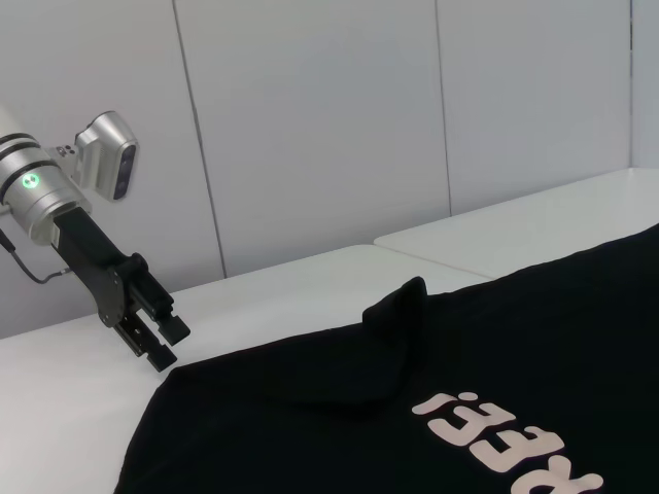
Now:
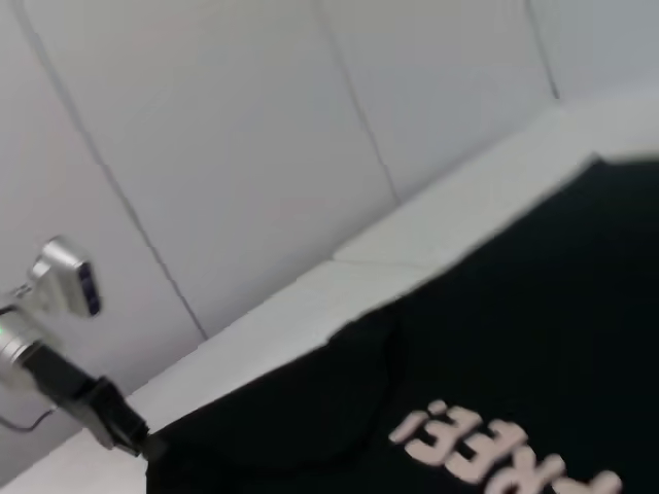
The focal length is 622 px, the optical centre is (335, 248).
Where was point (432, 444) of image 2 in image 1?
[459, 427]
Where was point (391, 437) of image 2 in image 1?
[415, 410]
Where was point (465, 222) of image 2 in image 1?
[522, 248]
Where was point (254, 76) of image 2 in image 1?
[359, 42]
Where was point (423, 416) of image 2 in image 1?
[452, 400]
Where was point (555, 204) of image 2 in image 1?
[623, 255]
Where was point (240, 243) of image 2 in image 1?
[290, 198]
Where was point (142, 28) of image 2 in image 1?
out of view
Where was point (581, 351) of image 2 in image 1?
[637, 387]
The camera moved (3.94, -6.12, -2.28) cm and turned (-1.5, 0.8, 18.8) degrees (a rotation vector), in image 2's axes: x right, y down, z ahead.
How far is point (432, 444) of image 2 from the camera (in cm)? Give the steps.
Same point in image 1: (459, 427)
Lens distortion: small
With the camera's turn undone = (459, 427) rotated by (1.5, -0.8, -18.8) degrees = (497, 362)
Parallax in y = 362 − 444 = -82 px
Pixels from centre = 362 − 248 = 114 px
Depth = (focal length × move down − pixels from centre × move ahead) ÷ parallax = (622 × (-6.12) − 114 × (-2.28)) ÷ (-82) = (-3806.64 − (-259.92)) ÷ (-82) = -3546.72 ÷ (-82) = 43.3 cm
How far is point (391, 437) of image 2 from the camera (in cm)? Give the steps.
Same point in image 1: (415, 410)
Lens distortion: small
With the camera's turn undone = (415, 410) rotated by (1.5, -0.8, -18.8) degrees = (451, 360)
Parallax in y = 360 − 437 = -77 px
Pixels from centre = 360 − 248 = 112 px
Depth = (focal length × move down − pixels from centre × move ahead) ÷ parallax = (622 × (-6.12) − 112 × (-2.28)) ÷ (-77) = (-3806.64 − (-255.36)) ÷ (-77) = -3551.28 ÷ (-77) = 46.1 cm
